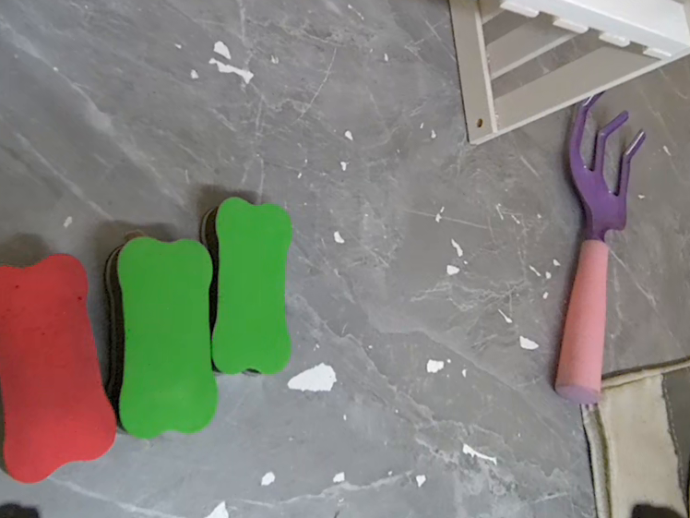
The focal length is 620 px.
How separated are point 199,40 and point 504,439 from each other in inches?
10.46

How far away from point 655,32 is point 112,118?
0.240m

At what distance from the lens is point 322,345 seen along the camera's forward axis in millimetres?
309

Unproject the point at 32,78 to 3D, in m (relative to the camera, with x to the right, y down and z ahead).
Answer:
(-0.132, -0.072, 0.249)

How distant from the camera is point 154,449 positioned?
0.258m

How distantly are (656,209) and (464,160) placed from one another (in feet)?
0.702

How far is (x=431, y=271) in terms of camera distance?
358 millimetres

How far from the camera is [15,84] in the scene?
0.804ft

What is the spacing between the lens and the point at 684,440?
1.519 ft

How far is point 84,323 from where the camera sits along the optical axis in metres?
0.230

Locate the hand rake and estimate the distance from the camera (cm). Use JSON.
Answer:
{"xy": [589, 288], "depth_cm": 41.4}

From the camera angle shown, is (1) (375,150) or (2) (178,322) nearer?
(2) (178,322)

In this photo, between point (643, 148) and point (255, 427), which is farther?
point (643, 148)

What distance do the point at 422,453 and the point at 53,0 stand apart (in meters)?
0.272

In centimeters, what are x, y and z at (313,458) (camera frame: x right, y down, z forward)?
(-1.6, 8.5, 29.8)

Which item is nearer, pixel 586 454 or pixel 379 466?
pixel 379 466

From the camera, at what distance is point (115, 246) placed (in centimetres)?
26.0

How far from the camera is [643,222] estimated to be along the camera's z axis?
1.622 ft
